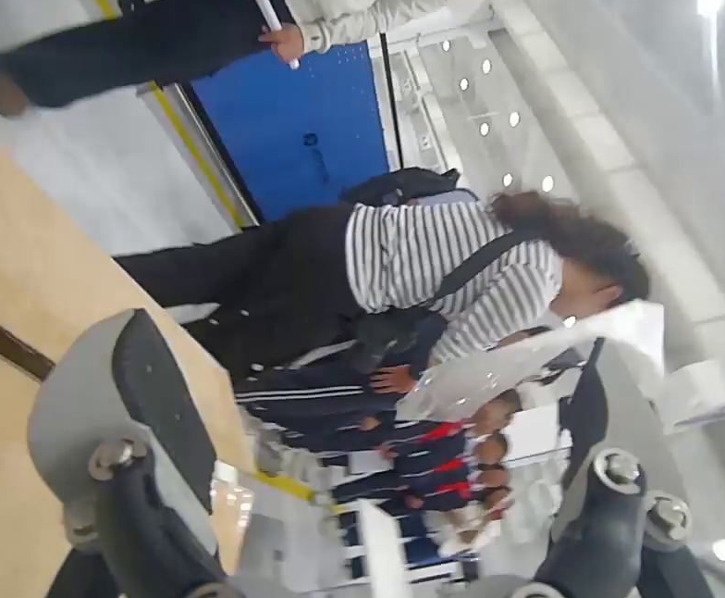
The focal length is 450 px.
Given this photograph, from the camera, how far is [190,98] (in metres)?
2.329

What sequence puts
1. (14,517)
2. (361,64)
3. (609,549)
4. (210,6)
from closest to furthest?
(609,549)
(14,517)
(210,6)
(361,64)

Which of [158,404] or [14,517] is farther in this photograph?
[14,517]

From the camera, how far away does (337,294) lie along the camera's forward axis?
918 millimetres

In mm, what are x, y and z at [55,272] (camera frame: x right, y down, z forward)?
(-162, -14, 233)

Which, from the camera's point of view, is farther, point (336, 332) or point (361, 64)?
point (361, 64)

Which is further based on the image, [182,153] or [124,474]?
[182,153]

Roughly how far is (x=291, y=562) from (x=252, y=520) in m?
0.447

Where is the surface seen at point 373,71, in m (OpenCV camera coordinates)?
(0.055, -1.174, 2.329)

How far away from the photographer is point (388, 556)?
1790 millimetres

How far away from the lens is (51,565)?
195 mm

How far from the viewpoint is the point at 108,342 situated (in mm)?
92

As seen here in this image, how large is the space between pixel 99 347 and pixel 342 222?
0.886m

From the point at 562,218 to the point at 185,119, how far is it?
6.855ft

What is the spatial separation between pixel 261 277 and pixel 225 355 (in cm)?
19.2

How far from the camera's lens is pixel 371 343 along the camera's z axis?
0.977m

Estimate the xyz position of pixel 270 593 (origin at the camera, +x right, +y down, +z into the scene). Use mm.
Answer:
(-13, 42, 61)

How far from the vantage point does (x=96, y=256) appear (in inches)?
11.32

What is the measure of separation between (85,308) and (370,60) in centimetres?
237.2

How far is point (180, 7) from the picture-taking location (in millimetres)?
1150

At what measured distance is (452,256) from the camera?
896mm

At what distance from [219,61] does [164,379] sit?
1383 mm

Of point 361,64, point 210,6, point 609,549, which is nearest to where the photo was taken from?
point 609,549
